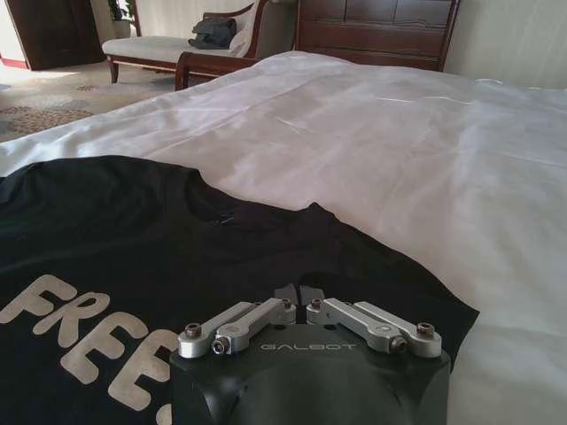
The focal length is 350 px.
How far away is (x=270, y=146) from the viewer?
21.48 inches

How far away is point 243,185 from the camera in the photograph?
440 mm

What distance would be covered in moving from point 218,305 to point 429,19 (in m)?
2.712

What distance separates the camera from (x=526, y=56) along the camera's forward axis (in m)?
2.579

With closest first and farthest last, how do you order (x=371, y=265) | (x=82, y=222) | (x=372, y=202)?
(x=371, y=265) → (x=82, y=222) → (x=372, y=202)

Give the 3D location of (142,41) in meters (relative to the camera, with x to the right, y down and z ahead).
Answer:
(-1.340, -1.704, 3.360)

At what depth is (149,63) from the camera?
3.189m

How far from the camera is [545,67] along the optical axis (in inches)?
101.05

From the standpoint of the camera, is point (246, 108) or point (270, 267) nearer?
point (270, 267)

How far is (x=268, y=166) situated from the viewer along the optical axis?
1.602 feet

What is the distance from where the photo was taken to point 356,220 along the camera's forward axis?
384mm

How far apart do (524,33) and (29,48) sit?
4704 mm

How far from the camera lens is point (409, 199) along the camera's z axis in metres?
0.421

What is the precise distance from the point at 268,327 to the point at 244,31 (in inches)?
125.40

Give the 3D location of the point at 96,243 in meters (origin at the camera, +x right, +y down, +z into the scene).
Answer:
(-0.173, 0.027, 0.325)

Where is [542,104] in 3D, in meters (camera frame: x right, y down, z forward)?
(0.655, -0.278, 0.856)

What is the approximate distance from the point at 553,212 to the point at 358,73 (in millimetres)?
783

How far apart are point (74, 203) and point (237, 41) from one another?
2.940 m

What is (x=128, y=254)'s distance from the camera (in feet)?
1.042

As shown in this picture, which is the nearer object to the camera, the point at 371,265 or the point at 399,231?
the point at 371,265

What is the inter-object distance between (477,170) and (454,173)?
0.036 m

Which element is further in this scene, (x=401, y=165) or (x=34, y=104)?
(x=34, y=104)

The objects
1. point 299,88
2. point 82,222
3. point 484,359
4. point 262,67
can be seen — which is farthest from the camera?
point 262,67
